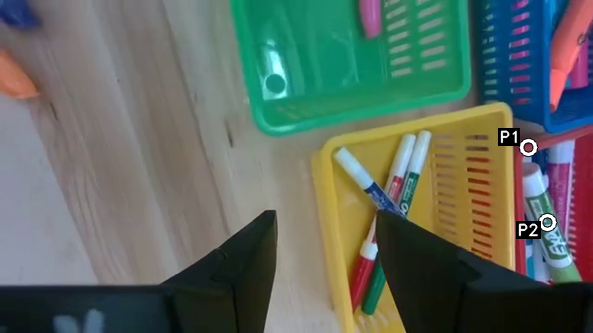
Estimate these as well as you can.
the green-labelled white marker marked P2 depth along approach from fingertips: 9.3 cm
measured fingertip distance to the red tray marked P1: 14.1 cm
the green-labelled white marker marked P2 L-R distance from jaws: 17.0 cm to the right
